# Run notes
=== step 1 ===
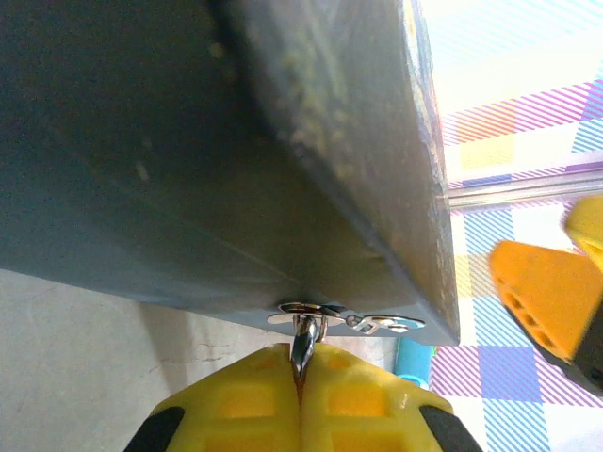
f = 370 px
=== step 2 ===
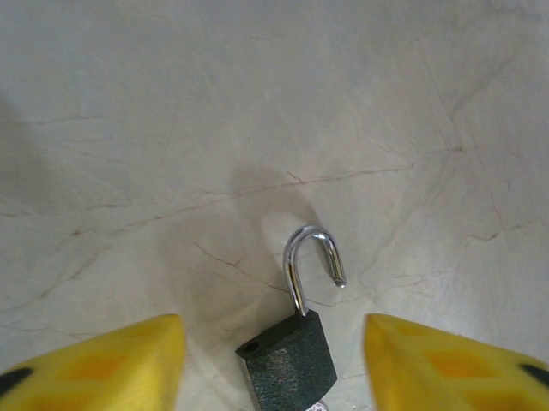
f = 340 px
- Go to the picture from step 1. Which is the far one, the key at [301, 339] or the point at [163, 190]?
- the key at [301, 339]
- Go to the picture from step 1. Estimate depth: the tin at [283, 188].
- approximately 4.1 cm
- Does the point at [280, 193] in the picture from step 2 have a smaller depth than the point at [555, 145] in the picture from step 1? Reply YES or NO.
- YES
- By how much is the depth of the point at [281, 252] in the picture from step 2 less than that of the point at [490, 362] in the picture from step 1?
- 52.6 cm
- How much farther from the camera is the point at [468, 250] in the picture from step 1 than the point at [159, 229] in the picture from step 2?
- 63.9 cm
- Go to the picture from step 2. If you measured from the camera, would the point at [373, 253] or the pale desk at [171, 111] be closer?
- the pale desk at [171, 111]
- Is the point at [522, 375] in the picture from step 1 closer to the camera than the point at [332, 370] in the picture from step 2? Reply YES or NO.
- NO
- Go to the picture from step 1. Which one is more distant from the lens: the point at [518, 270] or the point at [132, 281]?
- the point at [518, 270]
